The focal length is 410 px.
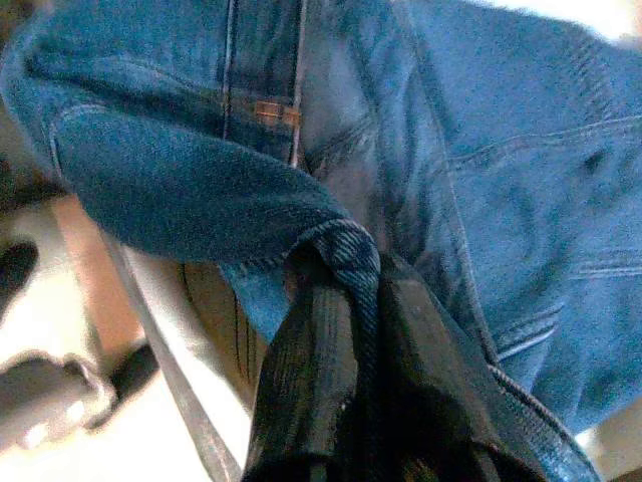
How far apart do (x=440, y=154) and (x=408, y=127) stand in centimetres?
1.7

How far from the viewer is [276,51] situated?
0.164 metres

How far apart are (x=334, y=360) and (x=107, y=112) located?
10.9cm

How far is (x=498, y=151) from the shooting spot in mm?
170

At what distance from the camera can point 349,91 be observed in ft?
0.567

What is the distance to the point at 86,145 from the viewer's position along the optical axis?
0.386 feet

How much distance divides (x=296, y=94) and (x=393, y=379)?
0.134 metres

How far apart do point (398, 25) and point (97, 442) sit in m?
0.788

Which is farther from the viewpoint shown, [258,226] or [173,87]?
[173,87]

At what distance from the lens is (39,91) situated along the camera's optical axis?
12.8cm

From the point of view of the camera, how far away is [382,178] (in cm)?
16.3

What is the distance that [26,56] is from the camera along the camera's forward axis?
0.131m

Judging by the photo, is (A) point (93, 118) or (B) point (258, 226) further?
(A) point (93, 118)

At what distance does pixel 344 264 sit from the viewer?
0.247 feet

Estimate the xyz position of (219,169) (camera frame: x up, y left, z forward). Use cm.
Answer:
(1.7, 2.6, 10.4)

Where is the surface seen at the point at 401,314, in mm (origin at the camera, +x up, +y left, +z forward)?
(-13, -14, 67)

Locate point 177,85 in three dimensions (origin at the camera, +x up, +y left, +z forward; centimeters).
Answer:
(5.5, 5.2, 14.8)

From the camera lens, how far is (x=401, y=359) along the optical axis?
6.1cm

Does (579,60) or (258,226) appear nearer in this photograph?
(258,226)

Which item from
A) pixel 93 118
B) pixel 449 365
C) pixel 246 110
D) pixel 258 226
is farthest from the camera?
pixel 246 110

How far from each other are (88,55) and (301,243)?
0.111m

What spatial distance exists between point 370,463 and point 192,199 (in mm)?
73

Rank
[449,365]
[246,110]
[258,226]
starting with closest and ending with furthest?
[449,365]
[258,226]
[246,110]
